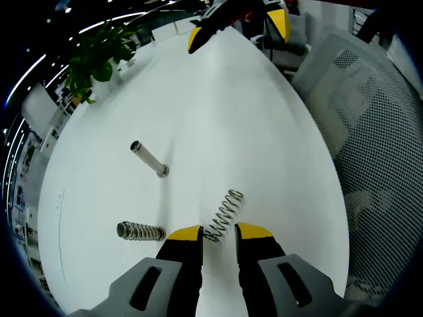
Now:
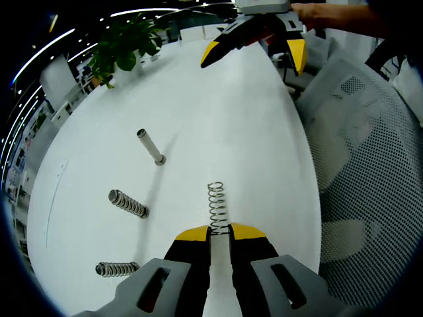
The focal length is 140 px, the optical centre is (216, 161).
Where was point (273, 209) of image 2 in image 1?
[295, 200]
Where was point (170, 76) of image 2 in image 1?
[151, 78]
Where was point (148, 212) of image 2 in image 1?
[164, 233]
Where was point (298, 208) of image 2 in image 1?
[318, 194]
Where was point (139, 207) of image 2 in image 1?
[153, 231]
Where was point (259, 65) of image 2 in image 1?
[241, 49]
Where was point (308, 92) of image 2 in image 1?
[302, 70]
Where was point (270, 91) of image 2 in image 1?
[261, 74]
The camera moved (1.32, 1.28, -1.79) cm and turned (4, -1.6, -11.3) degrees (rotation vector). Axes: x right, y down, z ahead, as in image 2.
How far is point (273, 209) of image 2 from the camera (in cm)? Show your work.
In image 1: (295, 200)
Lens distortion: too large to triangulate
Depth by eye ≈ 13.8 cm
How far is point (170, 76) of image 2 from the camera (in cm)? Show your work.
In image 1: (151, 78)
Lens distortion: too large to triangulate
Depth by eye ≈ 37.7 cm
